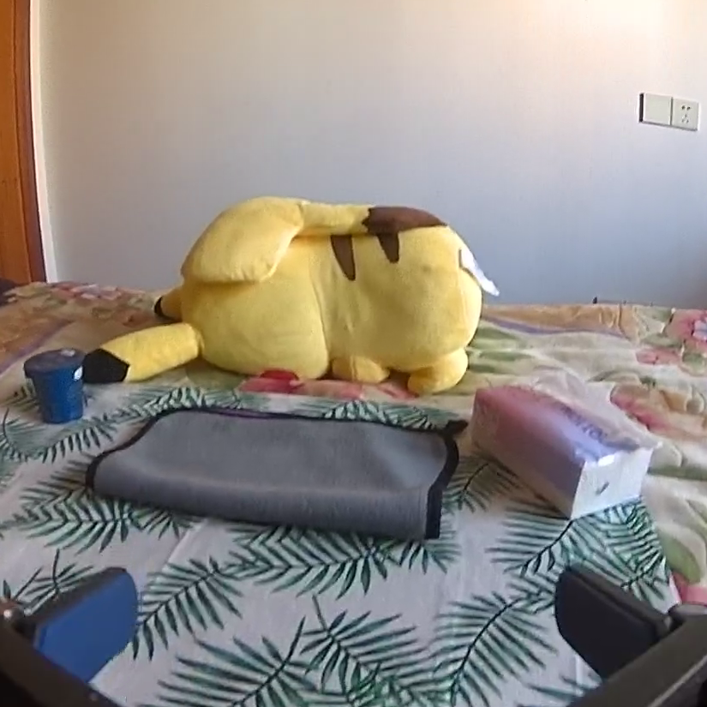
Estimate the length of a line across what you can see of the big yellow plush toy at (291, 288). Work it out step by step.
True size ≈ 21.6 cm
Endpoints: (289, 370), (294, 199)
Size in the image = sqrt((294 - 289)^2 + (370 - 199)^2) = 171 px
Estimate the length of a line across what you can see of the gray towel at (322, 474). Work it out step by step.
True size ≈ 29.3 cm
Endpoints: (93, 462), (446, 482)
Size in the image = sqrt((446 - 93)^2 + (482 - 462)^2) = 354 px
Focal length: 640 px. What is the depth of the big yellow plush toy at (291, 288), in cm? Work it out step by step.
Depth = focal length * true size / size in the image = 640 * 21.6 / 171 = 80.8 cm
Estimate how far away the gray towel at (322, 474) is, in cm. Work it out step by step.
Depth = focal length * true size / size in the image = 640 * 29.3 / 354 = 53.0 cm
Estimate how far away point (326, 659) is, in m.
0.357
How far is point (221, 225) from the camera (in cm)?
74.6
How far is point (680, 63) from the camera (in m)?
1.335
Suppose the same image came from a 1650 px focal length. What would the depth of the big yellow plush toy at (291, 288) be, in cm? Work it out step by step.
Depth = focal length * true size / size in the image = 1650 * 21.6 / 171 = 208.4 cm
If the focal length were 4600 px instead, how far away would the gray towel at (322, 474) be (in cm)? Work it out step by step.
Depth = focal length * true size / size in the image = 4600 * 29.3 / 354 = 380.7 cm
